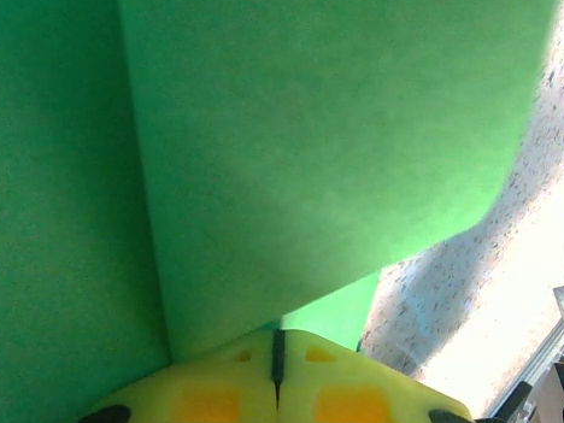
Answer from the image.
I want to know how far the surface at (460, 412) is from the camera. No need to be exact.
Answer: 6cm
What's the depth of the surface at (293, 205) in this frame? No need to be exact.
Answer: 7cm
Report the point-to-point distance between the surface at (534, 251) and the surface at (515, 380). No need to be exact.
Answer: 24cm
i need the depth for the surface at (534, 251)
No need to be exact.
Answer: 24cm
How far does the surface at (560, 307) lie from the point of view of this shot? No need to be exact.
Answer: 10cm
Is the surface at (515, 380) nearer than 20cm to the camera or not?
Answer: No
